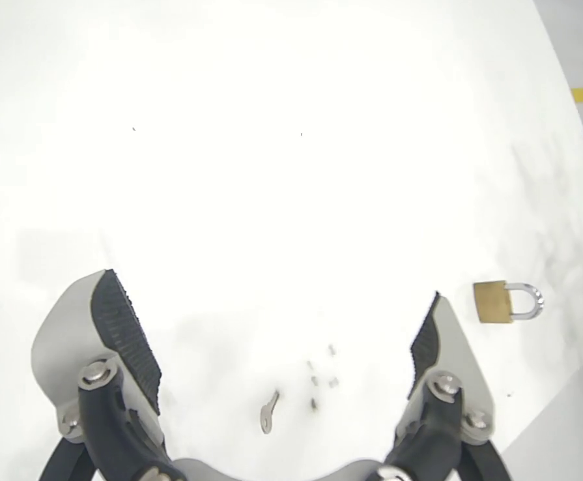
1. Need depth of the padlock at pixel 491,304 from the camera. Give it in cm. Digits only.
31.9
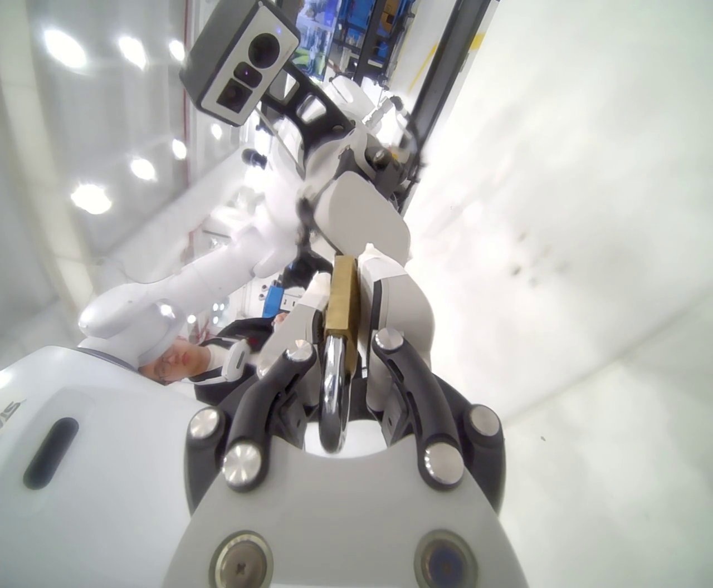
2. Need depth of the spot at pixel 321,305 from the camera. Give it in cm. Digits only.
10.3
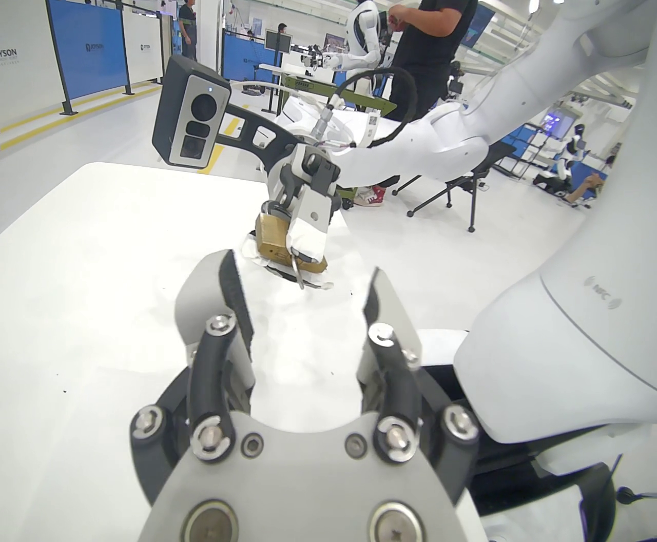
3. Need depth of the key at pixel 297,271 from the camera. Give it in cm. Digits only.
14.4
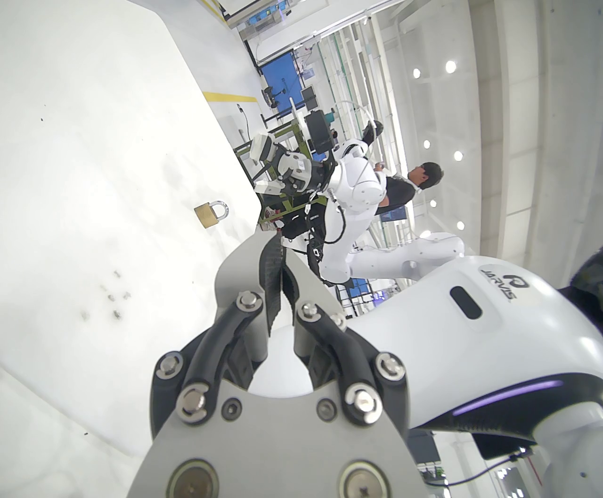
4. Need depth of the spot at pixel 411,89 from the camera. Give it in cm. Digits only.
451.6
